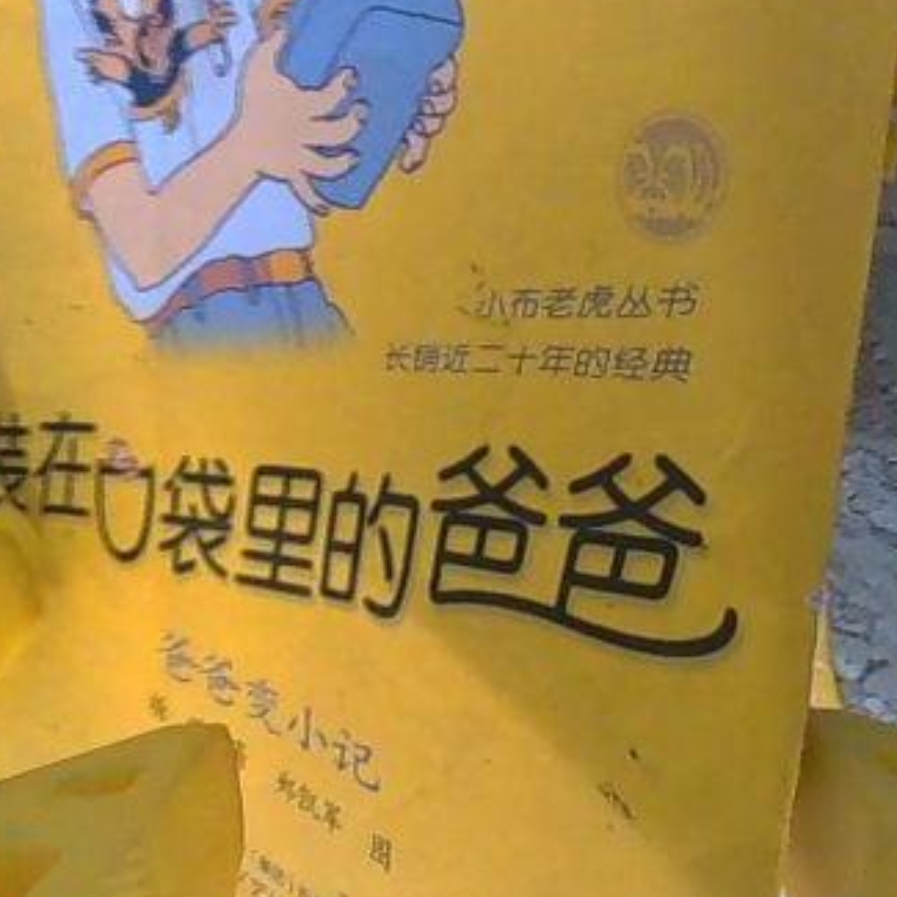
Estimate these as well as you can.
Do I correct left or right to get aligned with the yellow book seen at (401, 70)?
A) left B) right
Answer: A
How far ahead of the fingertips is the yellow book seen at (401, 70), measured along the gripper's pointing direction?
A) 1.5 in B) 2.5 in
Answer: A
